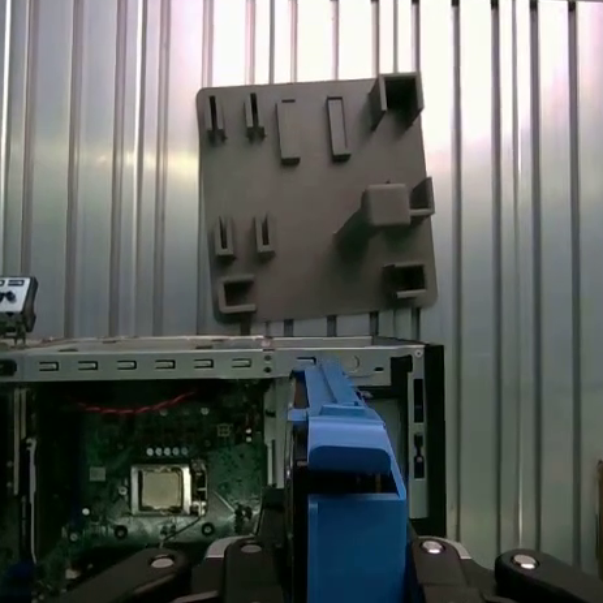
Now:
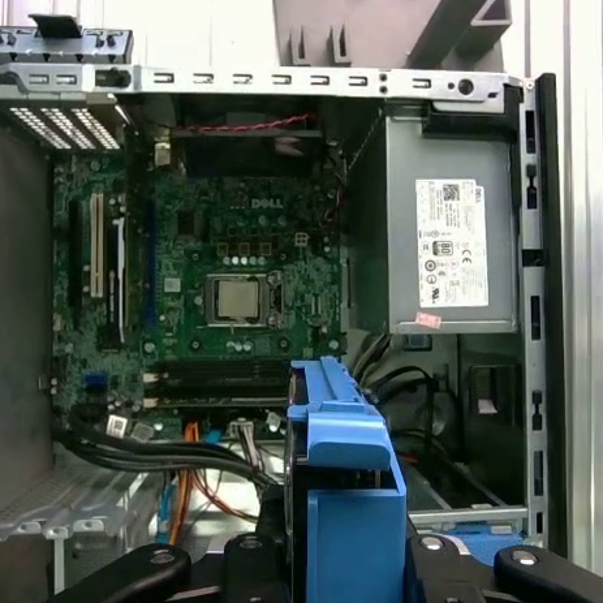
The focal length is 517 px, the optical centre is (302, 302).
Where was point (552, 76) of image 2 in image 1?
[440, 347]
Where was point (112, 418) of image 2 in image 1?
out of view
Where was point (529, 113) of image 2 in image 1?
[417, 382]
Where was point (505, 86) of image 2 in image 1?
[393, 359]
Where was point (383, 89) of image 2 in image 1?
[267, 369]
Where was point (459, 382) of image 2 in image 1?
hidden
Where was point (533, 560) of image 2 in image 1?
on the gripper
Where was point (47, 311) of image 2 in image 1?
out of view
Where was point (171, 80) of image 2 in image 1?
[56, 368]
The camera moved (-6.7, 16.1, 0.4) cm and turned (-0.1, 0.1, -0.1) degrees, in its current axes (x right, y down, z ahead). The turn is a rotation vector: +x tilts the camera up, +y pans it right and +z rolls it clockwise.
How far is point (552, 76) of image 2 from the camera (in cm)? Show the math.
Same point in image 1: (440, 347)
Lens distortion: small
With the camera's turn undone = (440, 347) rotated by (0.1, -0.1, 0.1) degrees = (439, 346)
Parallax in y = 346 - 76 = 270 px
Pixels from centre = 346 - 302 = 44 px
Depth = (focal length * move down - pixels from centre * move ahead) / parallax = (517 * 16.1 - 44 * 0.4) / 270 = (8323.7 - 17.6) / 270 = 8306.1 / 270 = 30.8 cm
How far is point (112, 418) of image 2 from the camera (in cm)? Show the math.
Same point in image 1: out of view, so can't triangulate
Depth: about 36.3 cm
